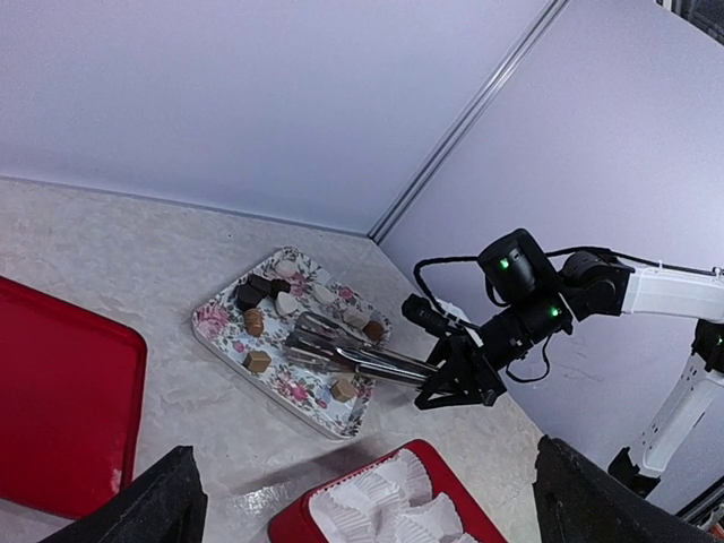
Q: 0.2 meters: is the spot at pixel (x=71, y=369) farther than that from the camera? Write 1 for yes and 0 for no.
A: 1
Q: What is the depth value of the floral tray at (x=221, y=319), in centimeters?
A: The depth is 42.6 centimeters.
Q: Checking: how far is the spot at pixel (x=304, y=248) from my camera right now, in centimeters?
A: It's roughly 70.6 centimeters from the lens.
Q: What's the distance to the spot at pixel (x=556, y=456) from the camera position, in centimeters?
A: 8.3 centimeters.
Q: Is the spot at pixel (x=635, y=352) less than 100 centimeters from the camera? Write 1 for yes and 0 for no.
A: 1
